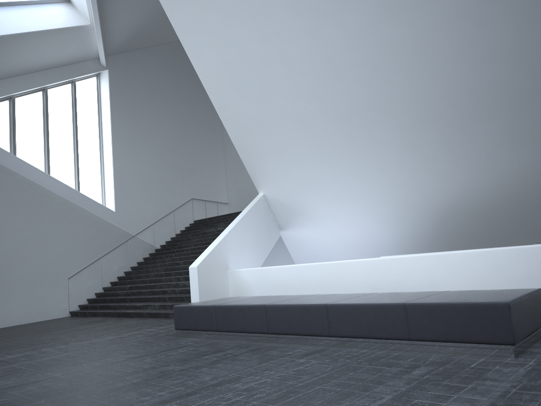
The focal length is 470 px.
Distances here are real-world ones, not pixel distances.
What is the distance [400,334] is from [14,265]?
42.1 feet

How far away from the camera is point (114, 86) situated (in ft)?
63.3

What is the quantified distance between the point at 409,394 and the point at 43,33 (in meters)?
14.9

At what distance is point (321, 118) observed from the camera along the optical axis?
479 inches

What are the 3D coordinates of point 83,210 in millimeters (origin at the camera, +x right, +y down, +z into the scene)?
(-6791, 259, 16988)

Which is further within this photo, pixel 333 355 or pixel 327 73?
pixel 327 73

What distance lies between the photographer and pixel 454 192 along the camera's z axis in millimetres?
11755

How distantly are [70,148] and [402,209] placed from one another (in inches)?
483

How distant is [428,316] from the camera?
537 centimetres

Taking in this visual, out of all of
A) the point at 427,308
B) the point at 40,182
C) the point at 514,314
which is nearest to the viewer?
the point at 514,314

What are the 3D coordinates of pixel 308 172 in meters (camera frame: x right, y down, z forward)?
(1.18, -0.95, 14.46)

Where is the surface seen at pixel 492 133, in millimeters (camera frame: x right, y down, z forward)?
(4602, -1443, 9729)

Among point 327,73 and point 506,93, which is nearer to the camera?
point 506,93

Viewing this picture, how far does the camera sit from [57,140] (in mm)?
17127

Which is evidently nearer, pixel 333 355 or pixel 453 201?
pixel 333 355

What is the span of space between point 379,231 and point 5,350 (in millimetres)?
10701

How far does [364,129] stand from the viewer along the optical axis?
11634 millimetres

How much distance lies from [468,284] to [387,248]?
688cm

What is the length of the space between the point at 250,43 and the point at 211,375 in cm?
840

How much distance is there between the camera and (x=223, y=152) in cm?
2645

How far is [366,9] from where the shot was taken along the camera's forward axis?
29.4ft

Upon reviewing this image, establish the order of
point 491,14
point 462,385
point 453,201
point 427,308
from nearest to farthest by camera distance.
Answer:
point 462,385 < point 427,308 < point 491,14 < point 453,201

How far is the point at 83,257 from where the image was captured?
16.7m
